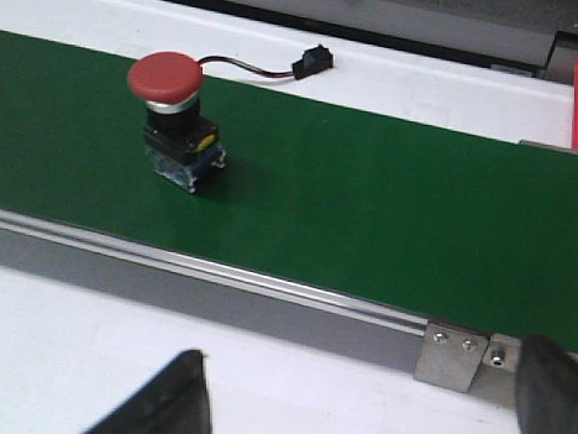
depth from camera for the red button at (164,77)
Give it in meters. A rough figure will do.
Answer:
roughly 0.33 meters
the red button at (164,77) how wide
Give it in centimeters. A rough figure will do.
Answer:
roughly 4 centimeters
